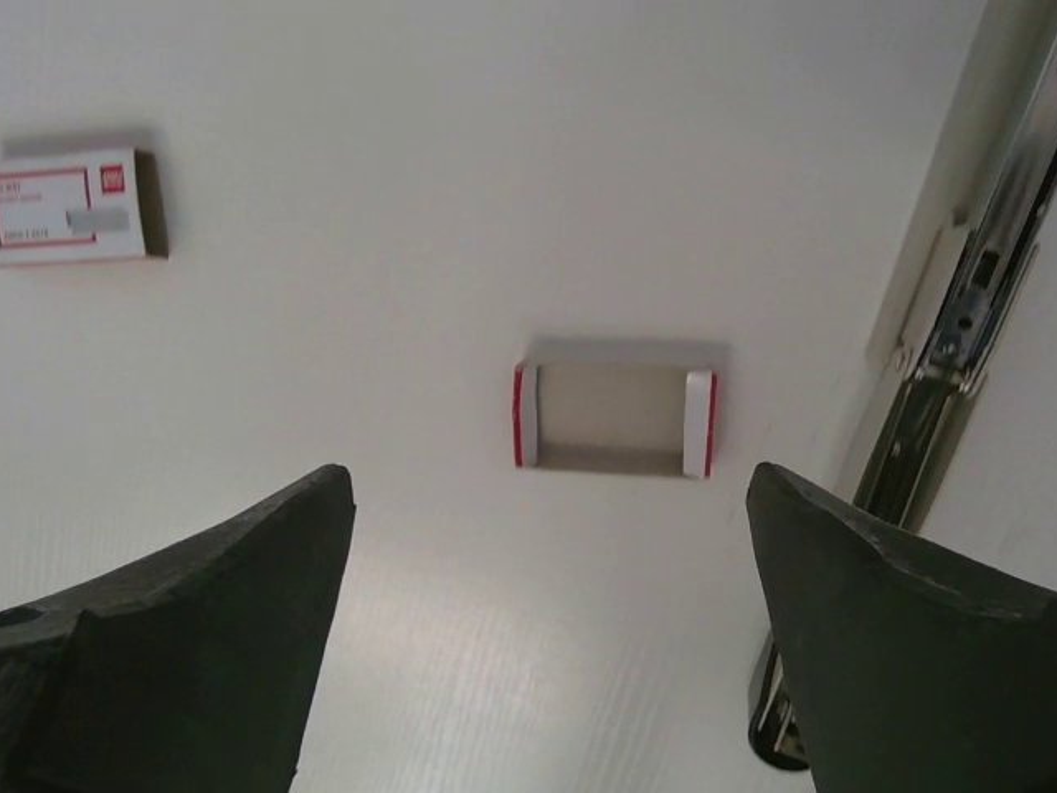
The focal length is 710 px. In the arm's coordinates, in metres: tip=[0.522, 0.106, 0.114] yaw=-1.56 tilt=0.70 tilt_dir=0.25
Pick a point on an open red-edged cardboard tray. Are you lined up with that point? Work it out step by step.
Open red-edged cardboard tray: at (615, 417)
Spot straight below the gripper: (607, 385)
Gap right in the image ≈ 0.004 m
Gap up in the image ≈ -0.011 m
Image right, in the arm's axes = (cos(yaw), sin(yaw)) = (cos(-1.56), sin(-1.56)) = (0.011, -1.000)
Image up, in the arm's axes = (-sin(yaw), cos(yaw)) = (1.000, 0.011)
Move = gap right × image right + gap up × image up = 0.004 × (0.011, -1.000) + (-0.011) × (1.000, 0.011) = (-0.011, -0.004) m
Target = tip + move = (0.522, 0.106) + (-0.011, -0.004) = (0.511, 0.102) m
Distance to move = √((-0.011)² + (-0.004)²) = 0.012 m
Lined up (within 0.02 m)? 0.012 < 0.02, so yes
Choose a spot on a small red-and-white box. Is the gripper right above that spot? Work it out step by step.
Small red-and-white box: at (70, 207)
Spot straight below the gripper: (607, 385)
Gap right in the image ≈ -0.196 m
Gap up in the image ≈ 0.062 m
Image right, in the arm's axes = (cos(yaw), sin(yaw)) = (cos(-1.56), sin(-1.56)) = (0.011, -1.000)
Image up, in the arm's axes = (-sin(yaw), cos(yaw)) = (1.000, 0.011)
Move = gap right × image right + gap up × image up = -0.196 × (0.011, -1.000) + 0.062 × (1.000, 0.011) = (0.060, 0.197) m
Target = tip + move = (0.522, 0.106) + (0.060, 0.197) = (0.582, 0.303) m
Distance to move = √(0.060² + 0.197²) = 0.206 m
Lined up (within 0.02 m)? 0.206 ≥ 0.02, so no
